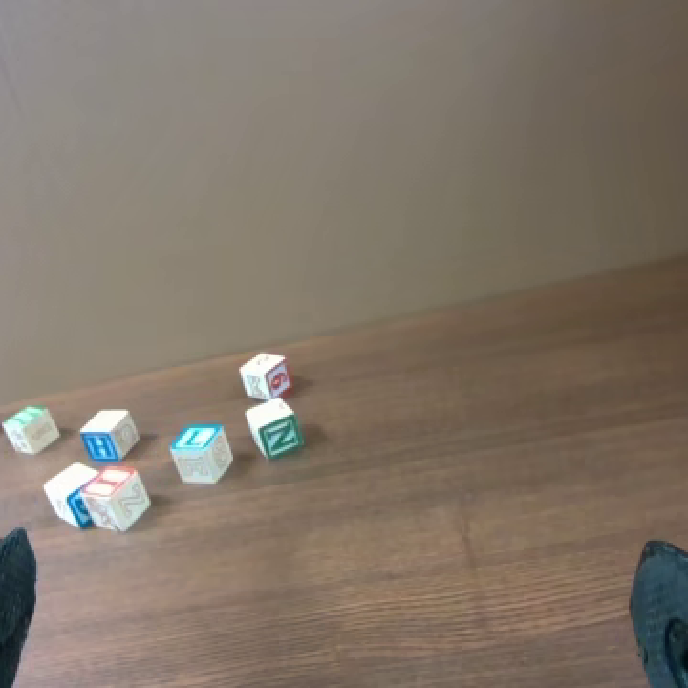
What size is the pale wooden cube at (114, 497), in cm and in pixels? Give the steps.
Real span: about 4.4 cm
Opposite edges: (101, 470), (129, 526)
Span in the image = sqrt((129 - 101)^2 + (526 - 470)^2) = 63 px
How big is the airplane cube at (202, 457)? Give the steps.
Real span: about 4.1 cm
Opposite edges: (192, 427), (210, 481)
Span in the image = sqrt((210 - 192)^2 + (481 - 427)^2) = 57 px
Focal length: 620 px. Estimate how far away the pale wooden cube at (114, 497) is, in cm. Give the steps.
Depth = focal length * real span / span in the image = 620 * 4.4 / 63 = 43.3 cm
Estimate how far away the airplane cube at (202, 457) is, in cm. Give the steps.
Depth = focal length * real span / span in the image = 620 * 4.1 / 57 = 44.6 cm
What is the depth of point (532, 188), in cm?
59.7
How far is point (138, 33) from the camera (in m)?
0.527
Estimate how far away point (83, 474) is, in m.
0.436
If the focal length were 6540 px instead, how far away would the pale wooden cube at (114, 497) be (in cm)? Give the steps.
Depth = focal length * real span / span in the image = 6540 * 4.4 / 63 = 456.8 cm
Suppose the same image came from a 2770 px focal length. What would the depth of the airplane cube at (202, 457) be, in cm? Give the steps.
Depth = focal length * real span / span in the image = 2770 * 4.1 / 57 = 199.2 cm
